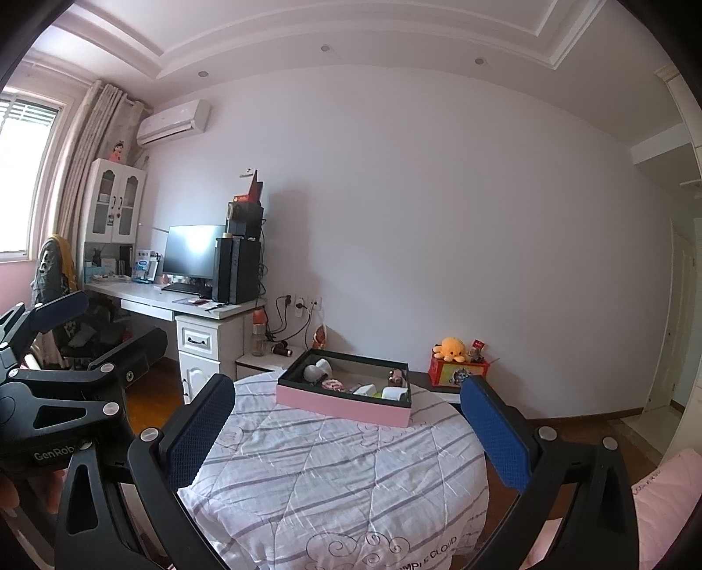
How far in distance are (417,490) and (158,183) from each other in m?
2.65

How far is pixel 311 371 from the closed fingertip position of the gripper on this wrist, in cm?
53.3

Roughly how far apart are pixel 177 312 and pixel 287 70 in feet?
6.49

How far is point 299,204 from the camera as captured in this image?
163.4 centimetres

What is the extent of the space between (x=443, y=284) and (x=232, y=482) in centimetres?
151.1

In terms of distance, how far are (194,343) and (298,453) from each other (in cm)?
109.6

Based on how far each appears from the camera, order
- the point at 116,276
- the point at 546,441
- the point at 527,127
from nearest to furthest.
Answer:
the point at 546,441
the point at 527,127
the point at 116,276

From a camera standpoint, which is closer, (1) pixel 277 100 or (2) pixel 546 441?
(2) pixel 546 441

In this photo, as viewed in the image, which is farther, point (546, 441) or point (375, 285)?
point (375, 285)

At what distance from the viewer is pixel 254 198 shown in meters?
1.45

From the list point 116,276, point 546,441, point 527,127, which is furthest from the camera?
point 116,276

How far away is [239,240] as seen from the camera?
1357 millimetres

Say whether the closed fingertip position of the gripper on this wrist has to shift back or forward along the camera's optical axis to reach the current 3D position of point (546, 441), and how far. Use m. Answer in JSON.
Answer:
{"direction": "back", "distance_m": 0.068}

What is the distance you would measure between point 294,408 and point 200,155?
211.2cm

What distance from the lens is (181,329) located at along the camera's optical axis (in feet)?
4.03

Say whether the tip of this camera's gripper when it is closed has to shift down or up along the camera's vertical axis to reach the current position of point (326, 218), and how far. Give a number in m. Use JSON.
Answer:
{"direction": "up", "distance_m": 0.544}

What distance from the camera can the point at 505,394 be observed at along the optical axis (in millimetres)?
1549

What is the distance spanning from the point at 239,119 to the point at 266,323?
1.59 metres

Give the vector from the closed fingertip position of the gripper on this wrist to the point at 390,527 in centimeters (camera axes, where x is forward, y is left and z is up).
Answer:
(11.1, -5.5, -24.1)

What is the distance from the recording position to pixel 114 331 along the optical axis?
4.743 feet

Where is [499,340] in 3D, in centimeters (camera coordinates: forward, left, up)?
(152.8, -99.3, -25.8)

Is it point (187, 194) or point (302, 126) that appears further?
point (187, 194)

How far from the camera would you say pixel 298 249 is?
1657mm

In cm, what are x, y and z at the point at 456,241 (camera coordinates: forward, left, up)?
(152.1, -67.8, 35.8)

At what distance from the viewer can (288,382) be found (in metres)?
0.53

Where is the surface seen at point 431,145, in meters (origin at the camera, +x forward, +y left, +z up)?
(1.482, -0.558, 1.003)

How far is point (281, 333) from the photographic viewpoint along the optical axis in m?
1.71
